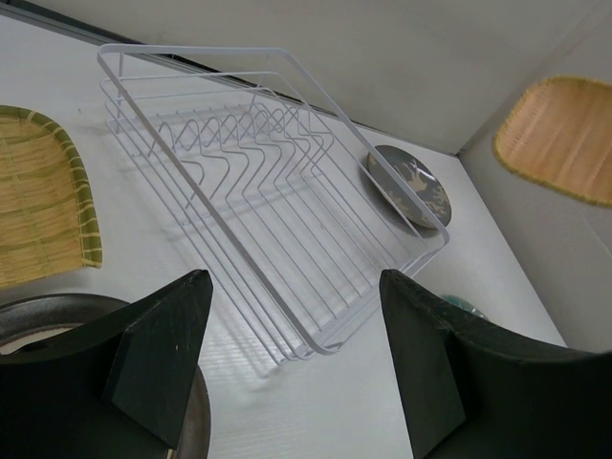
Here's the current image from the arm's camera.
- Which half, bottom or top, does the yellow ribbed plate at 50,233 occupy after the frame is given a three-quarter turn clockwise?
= bottom
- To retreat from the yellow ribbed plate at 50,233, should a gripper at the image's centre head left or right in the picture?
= right
